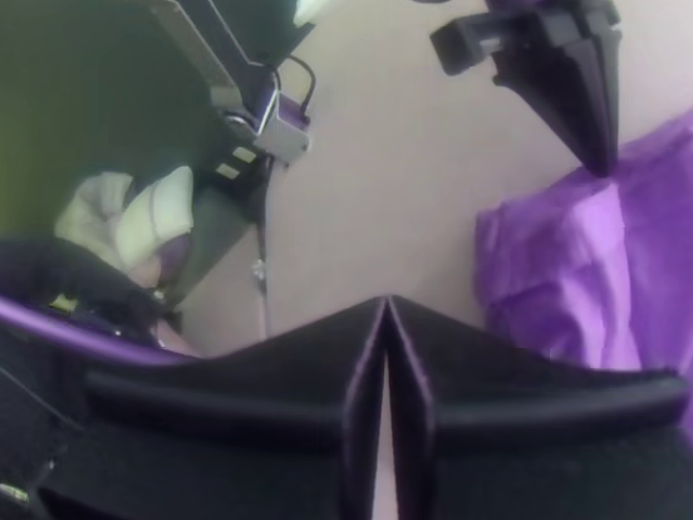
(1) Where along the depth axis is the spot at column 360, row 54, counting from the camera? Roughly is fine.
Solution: 21 inches.
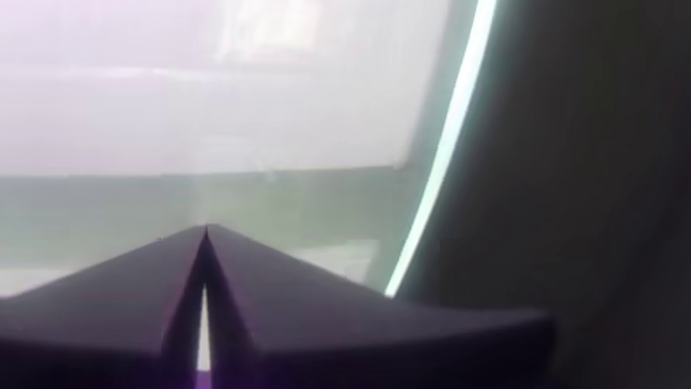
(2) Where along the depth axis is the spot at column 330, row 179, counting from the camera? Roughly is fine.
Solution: 19 inches.
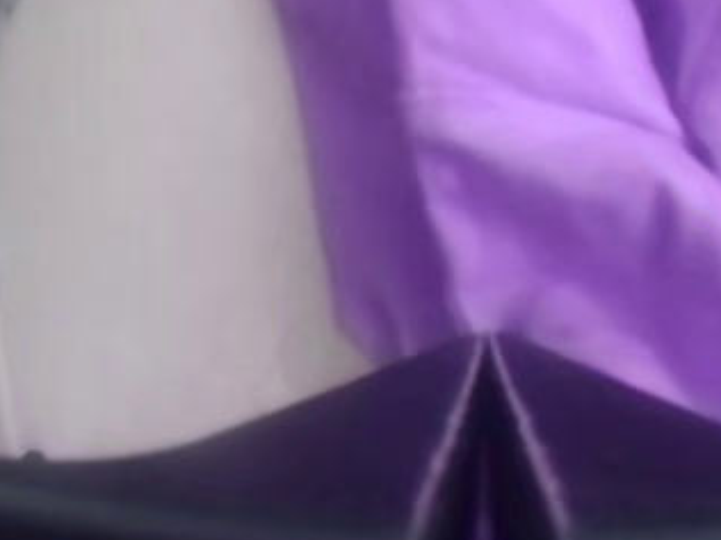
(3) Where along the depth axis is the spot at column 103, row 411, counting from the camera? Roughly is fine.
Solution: 12 inches.
